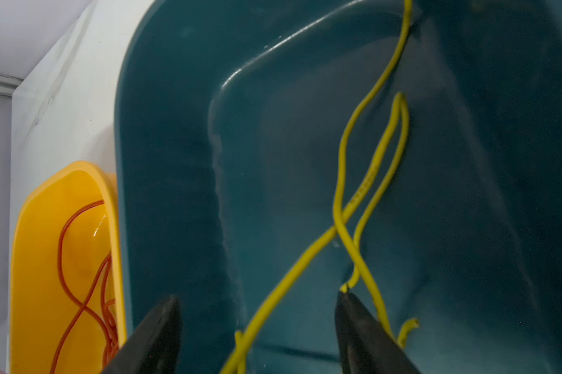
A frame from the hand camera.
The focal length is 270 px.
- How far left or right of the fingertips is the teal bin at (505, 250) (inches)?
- right: 3.7 inches
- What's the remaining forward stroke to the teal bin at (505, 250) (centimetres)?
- roughly 1.2 centimetres
